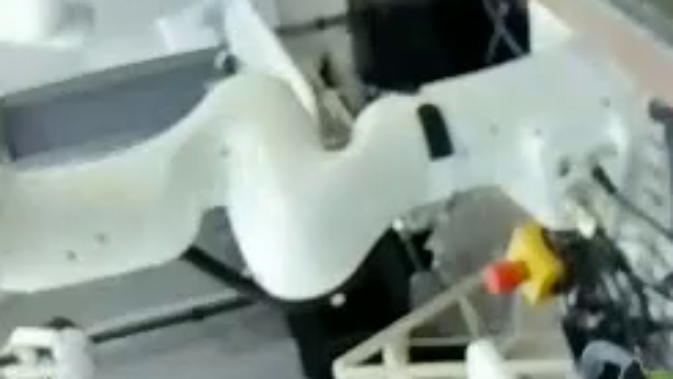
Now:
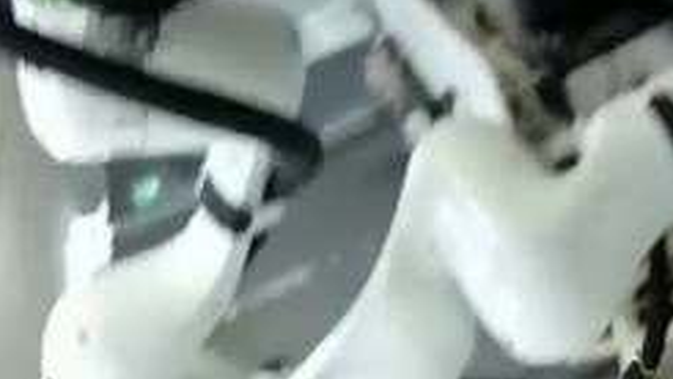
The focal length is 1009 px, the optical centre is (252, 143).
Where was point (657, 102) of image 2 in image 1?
[424, 110]
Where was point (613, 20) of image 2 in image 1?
hidden
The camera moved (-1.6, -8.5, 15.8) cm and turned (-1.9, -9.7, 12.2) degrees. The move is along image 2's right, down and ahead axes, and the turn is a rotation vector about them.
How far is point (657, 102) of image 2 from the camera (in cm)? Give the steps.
Match in image 1: (424, 110)
Lens distortion: too large to triangulate
Estimated depth: about 75.9 cm
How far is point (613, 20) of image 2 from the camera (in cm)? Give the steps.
Match in image 1: hidden, so can't triangulate
Estimated depth: about 282.0 cm
